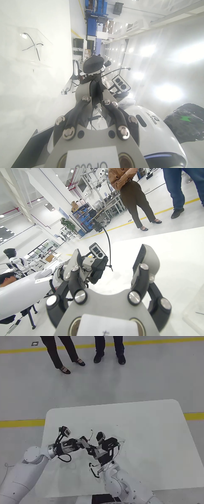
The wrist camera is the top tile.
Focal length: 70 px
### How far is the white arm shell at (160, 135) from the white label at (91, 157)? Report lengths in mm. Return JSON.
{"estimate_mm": 433}

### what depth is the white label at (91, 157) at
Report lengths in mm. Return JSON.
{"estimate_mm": 48}

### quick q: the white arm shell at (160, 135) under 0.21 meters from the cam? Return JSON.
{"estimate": false}

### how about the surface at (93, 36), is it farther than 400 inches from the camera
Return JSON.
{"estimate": false}

